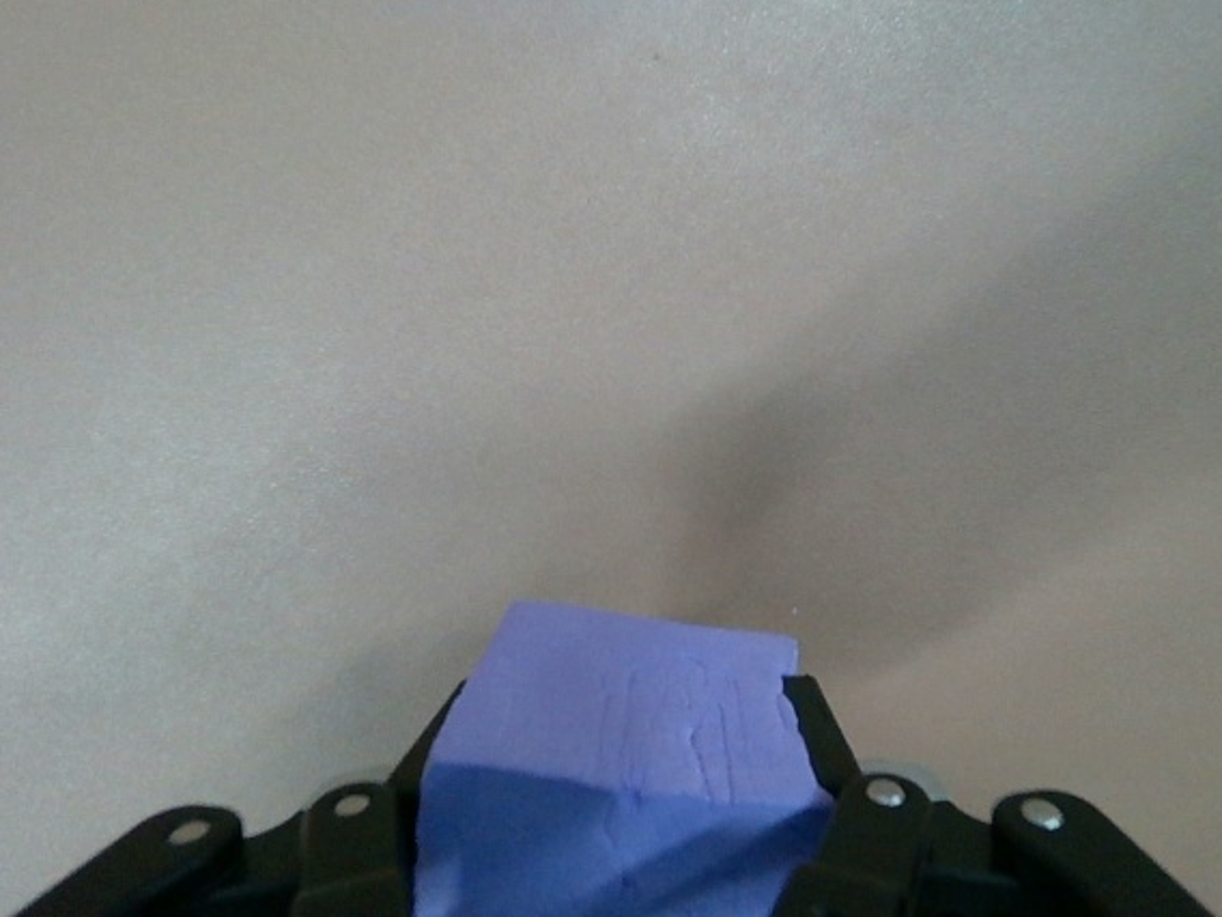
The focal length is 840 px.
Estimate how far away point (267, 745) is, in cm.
24.0
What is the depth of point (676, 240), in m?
0.22
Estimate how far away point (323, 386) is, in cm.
22.4
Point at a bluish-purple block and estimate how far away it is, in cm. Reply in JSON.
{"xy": [618, 767], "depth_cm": 12.1}
